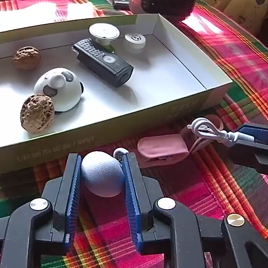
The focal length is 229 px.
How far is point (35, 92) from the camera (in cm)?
19.7
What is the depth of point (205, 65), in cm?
24.4
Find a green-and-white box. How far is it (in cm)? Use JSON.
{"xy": [101, 141], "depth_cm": 17.6}
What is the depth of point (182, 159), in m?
0.175
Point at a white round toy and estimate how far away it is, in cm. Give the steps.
Pixel: (58, 89)
Opposite edges: (44, 73), (77, 105)
Apparent size = √((77 − 44)² + (105 − 73)²) = 46 px
True size ≈ 4.1 cm
Distance from the camera = focal length × true size ÷ apparent size = 229 × 4.1 ÷ 46 = 20.4 cm
